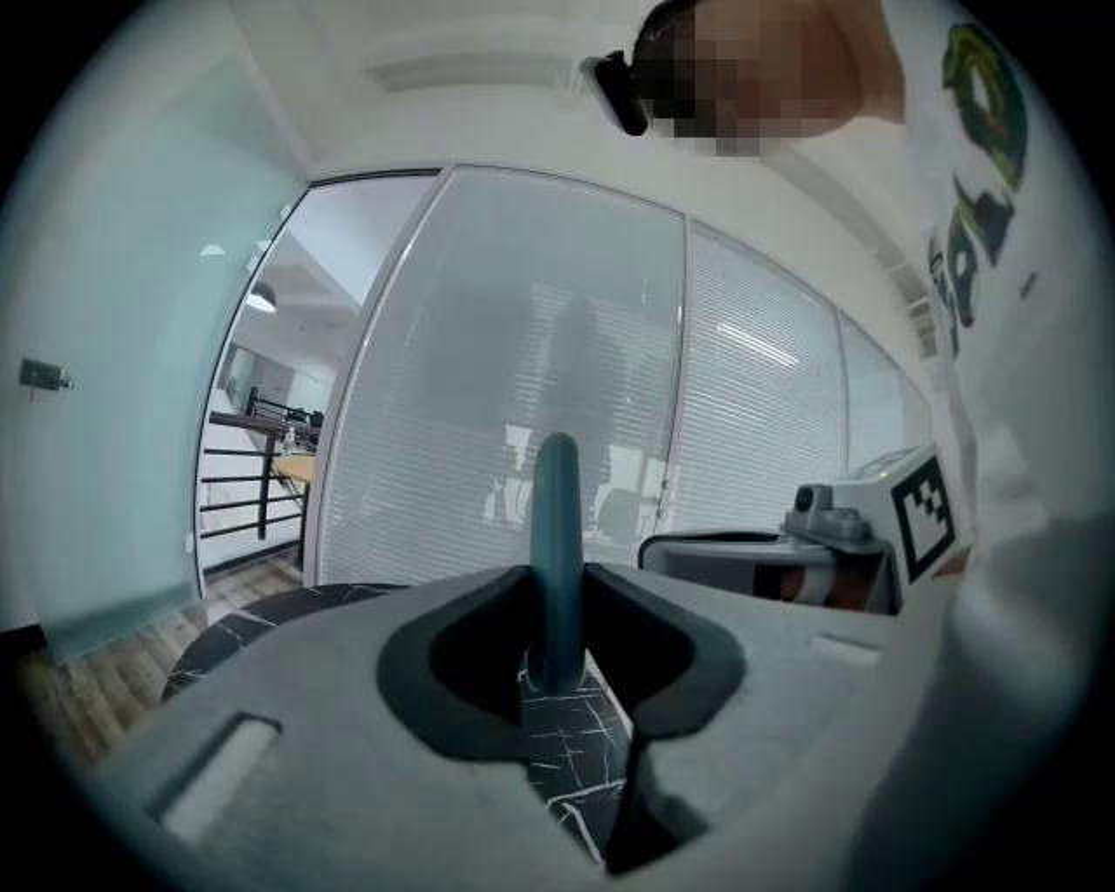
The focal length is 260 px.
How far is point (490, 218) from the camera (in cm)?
84.8
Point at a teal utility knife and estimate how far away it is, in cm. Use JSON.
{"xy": [554, 521], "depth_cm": 11.5}
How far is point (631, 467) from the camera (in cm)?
83.3
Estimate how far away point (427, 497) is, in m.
0.755
